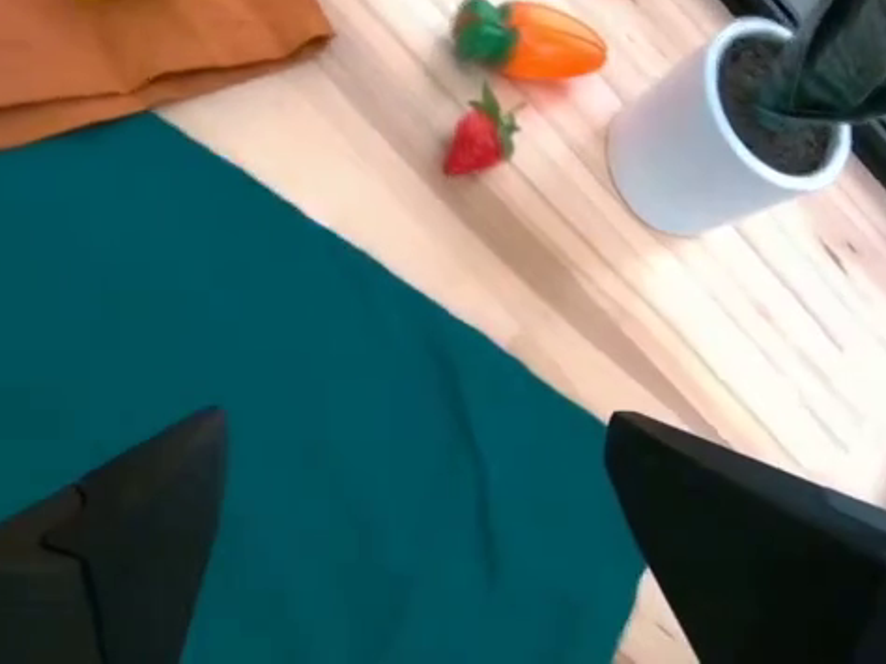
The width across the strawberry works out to 0.03 m.
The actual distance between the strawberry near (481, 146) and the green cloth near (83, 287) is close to 0.20 m.
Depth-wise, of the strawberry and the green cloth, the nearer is the green cloth.
